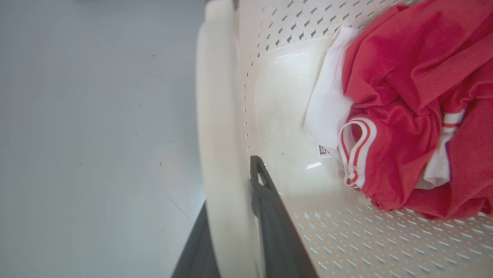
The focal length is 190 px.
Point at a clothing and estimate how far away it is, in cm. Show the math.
Pixel: (329, 105)
Edges: (319, 144), (352, 28)
Apparent span = sqrt((352 - 319)^2 + (144 - 28)^2) = 121 px
Real span ≈ 11.8 cm
Distance = focal length * real span / apparent span = 190 * 11.8 / 121 = 18.5 cm
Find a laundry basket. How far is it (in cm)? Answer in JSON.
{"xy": [262, 43], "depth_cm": 16.7}
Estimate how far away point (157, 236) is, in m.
0.219
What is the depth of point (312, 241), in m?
0.172
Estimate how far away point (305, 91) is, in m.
0.199
